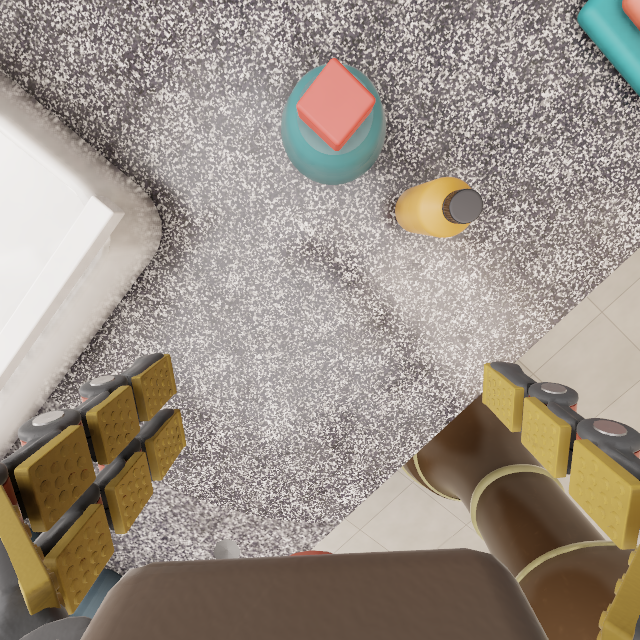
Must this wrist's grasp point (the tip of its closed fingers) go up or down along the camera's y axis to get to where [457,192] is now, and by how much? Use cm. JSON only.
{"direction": "up", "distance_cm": 12.7}

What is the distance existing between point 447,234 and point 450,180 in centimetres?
4.5

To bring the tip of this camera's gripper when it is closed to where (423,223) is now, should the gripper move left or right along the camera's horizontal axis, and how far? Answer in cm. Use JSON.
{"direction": "right", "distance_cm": 8.7}

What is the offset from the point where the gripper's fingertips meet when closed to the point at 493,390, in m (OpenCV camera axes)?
(0.066, -0.003, -0.014)

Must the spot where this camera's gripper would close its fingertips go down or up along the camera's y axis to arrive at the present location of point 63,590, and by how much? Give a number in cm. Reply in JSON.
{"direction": "down", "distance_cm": 3.7}

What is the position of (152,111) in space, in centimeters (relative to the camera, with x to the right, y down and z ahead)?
(-18.4, -23.0, 41.7)

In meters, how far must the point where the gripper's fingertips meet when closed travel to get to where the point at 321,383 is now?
0.338

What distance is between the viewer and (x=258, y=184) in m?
0.435

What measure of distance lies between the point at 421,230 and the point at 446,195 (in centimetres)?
4.7

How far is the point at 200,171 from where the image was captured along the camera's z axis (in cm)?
43.2

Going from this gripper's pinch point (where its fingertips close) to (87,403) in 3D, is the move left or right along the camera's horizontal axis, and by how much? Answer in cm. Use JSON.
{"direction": "left", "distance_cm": 7.7}

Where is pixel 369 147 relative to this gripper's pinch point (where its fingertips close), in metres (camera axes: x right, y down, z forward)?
(0.045, -0.200, 0.204)

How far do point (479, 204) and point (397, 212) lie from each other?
0.478 ft

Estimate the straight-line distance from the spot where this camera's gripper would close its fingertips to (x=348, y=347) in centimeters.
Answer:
32.2

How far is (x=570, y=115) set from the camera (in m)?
0.413

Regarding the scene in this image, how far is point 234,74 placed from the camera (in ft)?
1.333

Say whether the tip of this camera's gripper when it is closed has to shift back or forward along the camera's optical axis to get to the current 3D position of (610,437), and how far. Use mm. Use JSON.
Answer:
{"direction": "back", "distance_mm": 63}

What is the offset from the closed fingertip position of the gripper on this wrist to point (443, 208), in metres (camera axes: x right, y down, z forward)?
(0.095, -0.120, 0.137)

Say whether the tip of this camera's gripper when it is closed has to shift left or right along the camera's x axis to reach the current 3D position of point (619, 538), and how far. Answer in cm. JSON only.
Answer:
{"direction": "right", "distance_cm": 6.8}

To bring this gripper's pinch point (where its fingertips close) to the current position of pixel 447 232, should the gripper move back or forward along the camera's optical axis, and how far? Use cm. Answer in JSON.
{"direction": "forward", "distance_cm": 16.5}
